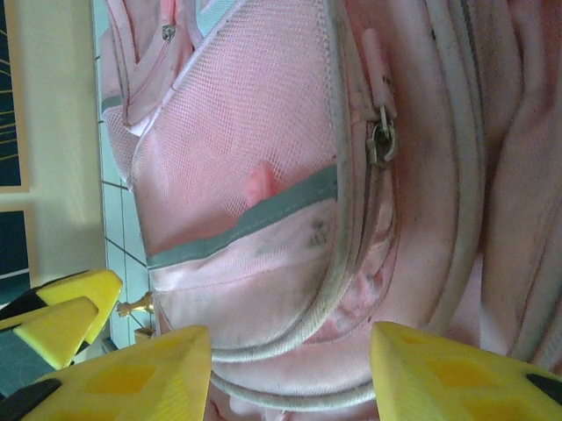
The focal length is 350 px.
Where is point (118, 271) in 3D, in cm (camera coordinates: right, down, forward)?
(-27.0, 9.6, 57.6)

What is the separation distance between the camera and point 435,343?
0.247 feet

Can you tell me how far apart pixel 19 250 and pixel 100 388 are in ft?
2.24

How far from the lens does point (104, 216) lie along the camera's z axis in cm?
61.2

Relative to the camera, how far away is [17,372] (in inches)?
7.83

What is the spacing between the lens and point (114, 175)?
545mm

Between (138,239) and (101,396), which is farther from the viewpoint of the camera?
(138,239)

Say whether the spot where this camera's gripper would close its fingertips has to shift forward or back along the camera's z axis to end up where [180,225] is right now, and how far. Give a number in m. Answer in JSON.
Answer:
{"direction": "forward", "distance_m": 0.117}

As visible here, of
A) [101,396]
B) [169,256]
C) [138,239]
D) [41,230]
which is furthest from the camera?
[41,230]

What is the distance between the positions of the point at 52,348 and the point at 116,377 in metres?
0.17

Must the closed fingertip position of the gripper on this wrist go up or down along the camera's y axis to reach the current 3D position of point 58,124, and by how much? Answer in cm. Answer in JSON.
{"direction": "up", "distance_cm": 19.2}

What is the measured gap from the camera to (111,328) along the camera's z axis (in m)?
0.65

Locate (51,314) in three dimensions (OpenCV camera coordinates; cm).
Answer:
(-13.8, 6.0, 20.7)

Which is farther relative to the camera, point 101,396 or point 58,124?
point 58,124

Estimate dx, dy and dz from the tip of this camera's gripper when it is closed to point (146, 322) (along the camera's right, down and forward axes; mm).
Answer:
(-195, 121, 402)

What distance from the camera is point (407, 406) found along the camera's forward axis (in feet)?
0.22

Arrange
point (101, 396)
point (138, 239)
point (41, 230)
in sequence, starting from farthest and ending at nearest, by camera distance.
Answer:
point (41, 230), point (138, 239), point (101, 396)

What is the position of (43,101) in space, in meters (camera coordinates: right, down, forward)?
(-0.406, -0.194, 0.588)

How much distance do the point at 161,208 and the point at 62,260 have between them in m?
0.54

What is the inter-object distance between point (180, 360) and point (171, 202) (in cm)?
15.7

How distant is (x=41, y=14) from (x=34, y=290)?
1.746ft

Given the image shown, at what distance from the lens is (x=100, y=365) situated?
7.0 cm

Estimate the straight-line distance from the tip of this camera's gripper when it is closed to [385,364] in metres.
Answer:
0.03

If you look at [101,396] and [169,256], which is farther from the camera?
[169,256]

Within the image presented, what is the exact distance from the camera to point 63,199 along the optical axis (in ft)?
2.07

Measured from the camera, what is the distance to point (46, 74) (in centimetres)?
58.4
